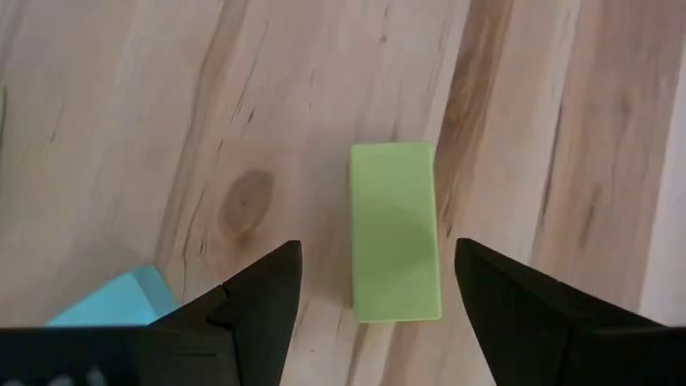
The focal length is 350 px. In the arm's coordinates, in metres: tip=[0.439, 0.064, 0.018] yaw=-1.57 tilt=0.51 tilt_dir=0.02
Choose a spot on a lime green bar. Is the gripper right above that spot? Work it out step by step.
Lime green bar: at (396, 232)
Going straight down, the gripper lands at: (380, 253)
Error right in the image ≈ 0.005 m
Error up in the image ≈ 0.007 m
Image right, in the arm's axes = (cos(yaw), sin(yaw)) = (cos(-1.57), sin(-1.57)) = (0.001, -1.000)
Image up, in the arm's axes = (-sin(yaw), cos(yaw)) = (1.000, 0.001)
Move = error right × image right + error up × image up = 0.005 × (0.001, -1.000) + 0.007 × (1.000, 0.001) = (0.007, -0.005) m
New position = tip + move = (0.439, 0.064) + (0.007, -0.005) = (0.446, 0.059) m
Distance to move = √(0.007² + (-0.005)²) = 0.009 m
Lined up (within 0.02 m)? 0.009 < 0.02, so yes
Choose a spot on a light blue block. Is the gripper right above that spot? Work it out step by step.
Light blue block: at (113, 306)
Going straight down, the gripper lands at: (380, 253)
Error right in the image ≈ -0.090 m
Error up in the image ≈ -0.018 m
Image right, in the arm's axes = (cos(yaw), sin(yaw)) = (cos(-1.57), sin(-1.57)) = (0.001, -1.000)
Image up, in the arm's axes = (-sin(yaw), cos(yaw)) = (1.000, 0.001)
Move = error right × image right + error up × image up = -0.090 × (0.001, -1.000) + (-0.018) × (1.000, 0.001) = (-0.018, 0.090) m
New position = tip + move = (0.439, 0.064) + (-0.018, 0.090) = (0.421, 0.154) m
Distance to move = √((-0.018)² + 0.090²) = 0.092 m
Lined up (within 0.02 m)? 0.092 ≥ 0.02, so no
